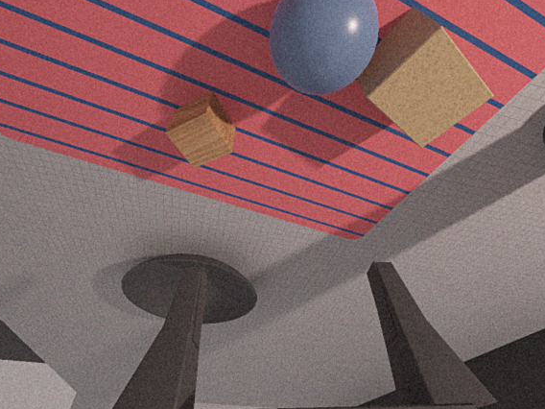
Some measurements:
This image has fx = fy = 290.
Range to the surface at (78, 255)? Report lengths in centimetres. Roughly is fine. 39 centimetres
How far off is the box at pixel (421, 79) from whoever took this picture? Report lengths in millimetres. 181 millimetres
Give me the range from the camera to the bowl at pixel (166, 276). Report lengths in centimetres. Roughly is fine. 42 centimetres
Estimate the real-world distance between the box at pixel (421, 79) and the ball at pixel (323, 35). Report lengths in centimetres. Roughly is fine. 7 centimetres
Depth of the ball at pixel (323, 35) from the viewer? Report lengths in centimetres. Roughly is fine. 15 centimetres
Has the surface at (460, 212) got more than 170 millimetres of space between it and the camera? yep
